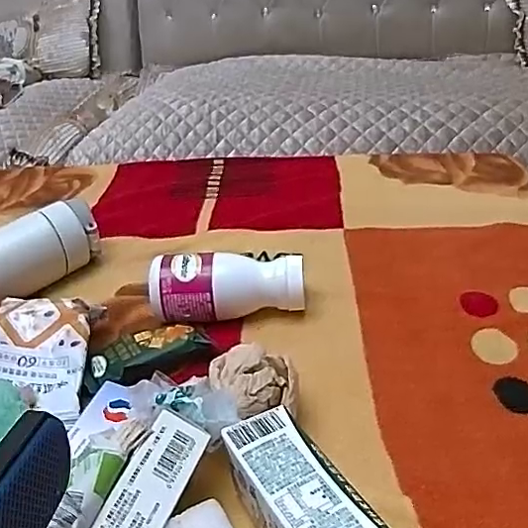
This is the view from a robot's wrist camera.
### Estimate the white bottle at pixel (188, 286)'s real width, not how big it looks in the image. (Unit: millimetres) No need to be exact. Just the number.
46

### Measure the white bottle at pixel (188, 286) for me, longest side. (Unit: millimetres) No need to be exact. Just the number.
108

### If you stretched a string from the patterned blanket at pixel (452, 349) straight to the white bottle at pixel (188, 286), how long would it be in millimetres? No need to be exact. Just the number.
182

### Give me the range from the camera to the white bottle at pixel (188, 286). (Unit: millimetres) No need to be exact. Just the number.
413

